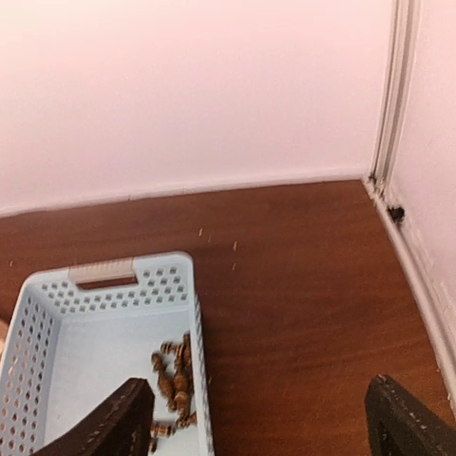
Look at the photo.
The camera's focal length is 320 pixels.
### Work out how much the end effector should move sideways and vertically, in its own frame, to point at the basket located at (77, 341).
left 22.1 centimeters / down 18.0 centimeters

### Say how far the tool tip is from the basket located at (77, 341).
34.2 centimeters

